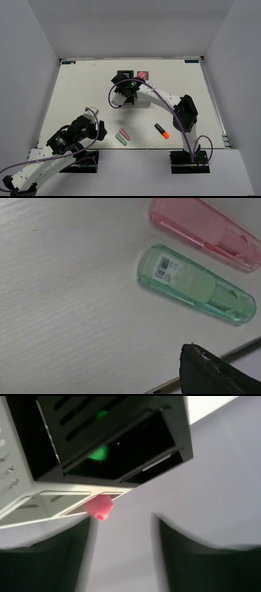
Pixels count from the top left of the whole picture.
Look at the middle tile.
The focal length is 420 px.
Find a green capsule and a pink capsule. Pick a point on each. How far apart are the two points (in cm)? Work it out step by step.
Green capsule: at (196, 285), depth ≈ 26.3 cm
Pink capsule: at (207, 228), depth ≈ 26.4 cm
Gap across the image ≈ 3.7 cm
Depth gap = 26.4 − 26.3 = 0.1 cm
Total distance = √(gap across the image² + depth gap²) = √(3.7² + 0.1²) = 3.7 cm
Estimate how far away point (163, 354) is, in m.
0.28
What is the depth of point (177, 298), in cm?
26.7
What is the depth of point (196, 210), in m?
0.26
